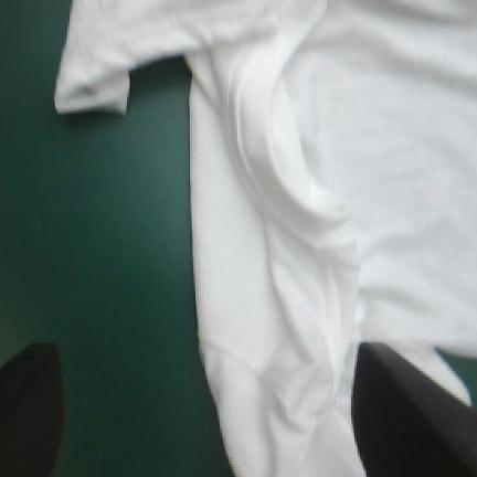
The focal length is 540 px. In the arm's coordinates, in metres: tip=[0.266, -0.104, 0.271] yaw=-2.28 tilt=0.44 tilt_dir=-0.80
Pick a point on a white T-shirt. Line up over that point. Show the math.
White T-shirt: at (379, 138)
Where the gripper would land: (196, 317)
Error right in the image ≈ 0.111 m
Error up in the image ≈ 0.101 m
Image right, in the arm's axes = (cos(yaw), sin(yaw)) = (cos(-2.28), sin(-2.28)) = (-0.651, -0.759)
Image up, in the arm's axes = (-sin(yaw), cos(yaw)) = (0.759, -0.651)
Move = error right × image right + error up × image up = 0.111 × (-0.651, -0.759) + 0.101 × (0.759, -0.651) = (0.004, -0.150) m
New position = tip + move = (0.266, -0.104) + (0.004, -0.150) = (0.270, -0.254) m
Length of the move = √(0.004² + (-0.150)²) = 0.150 m
Lined up to begin with (within 0.02 m)? 0.150 ≥ 0.02, so no
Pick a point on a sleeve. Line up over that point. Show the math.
Sleeve: at (116, 35)
Where the gripper would land: (196, 317)
Error right in the image ≈ -0.041 m
Error up in the image ≈ 0.165 m
Image right, in the arm's axes = (cos(yaw), sin(yaw)) = (cos(-2.28), sin(-2.28)) = (-0.651, -0.759)
Image up, in the arm's axes = (-sin(yaw), cos(yaw)) = (0.759, -0.651)
Move = error right × image right + error up × image up = -0.041 × (-0.651, -0.759) + 0.165 × (0.759, -0.651) = (0.152, -0.076) m
New position = tip + move = (0.266, -0.104) + (0.152, -0.076) = (0.418, -0.180) m
Length of the move = √(0.152² + (-0.076)²) = 0.170 m
Lined up to begin with (within 0.02 m)? 0.170 ≥ 0.02, so no
